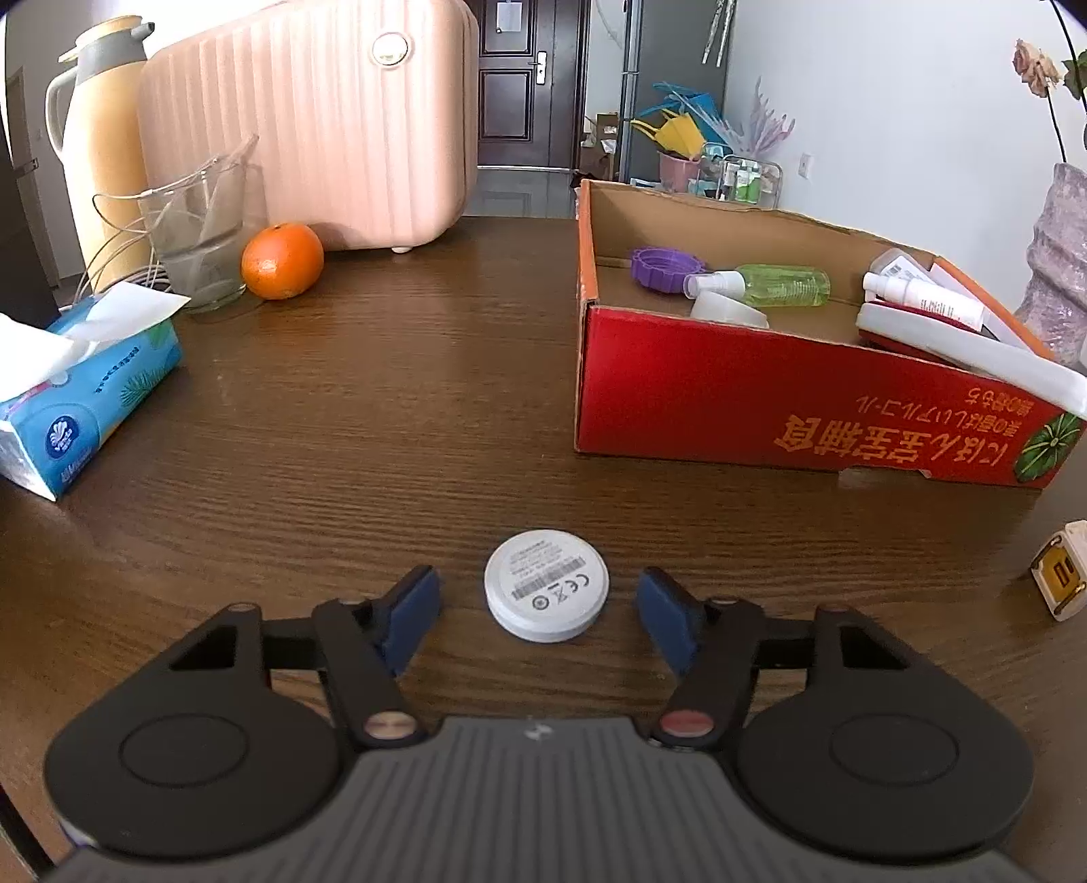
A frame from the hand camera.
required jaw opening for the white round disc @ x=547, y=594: 4.1 centimeters
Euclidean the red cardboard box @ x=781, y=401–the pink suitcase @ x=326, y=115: 36.6 centimeters
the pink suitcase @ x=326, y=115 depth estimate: 29.7 centimeters
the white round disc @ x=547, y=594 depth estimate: 15.7 centimeters
